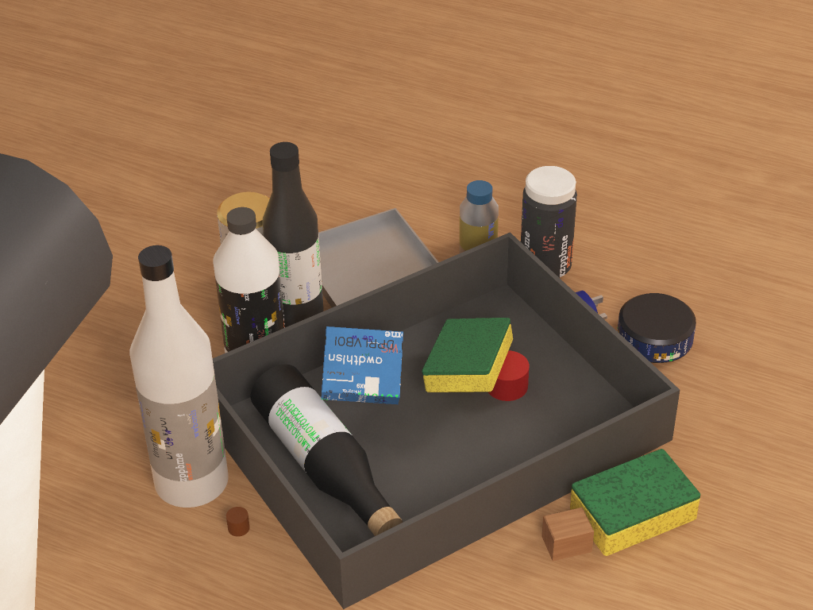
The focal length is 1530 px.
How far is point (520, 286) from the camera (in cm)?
175.7
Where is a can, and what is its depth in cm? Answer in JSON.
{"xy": [657, 326], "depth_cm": 168.0}
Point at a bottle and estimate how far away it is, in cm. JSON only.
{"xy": [478, 216], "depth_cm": 177.1}
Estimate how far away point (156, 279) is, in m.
1.37
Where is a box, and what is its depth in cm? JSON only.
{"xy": [362, 365], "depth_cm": 156.6}
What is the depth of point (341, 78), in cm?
211.1
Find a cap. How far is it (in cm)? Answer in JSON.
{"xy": [237, 521], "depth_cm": 150.3}
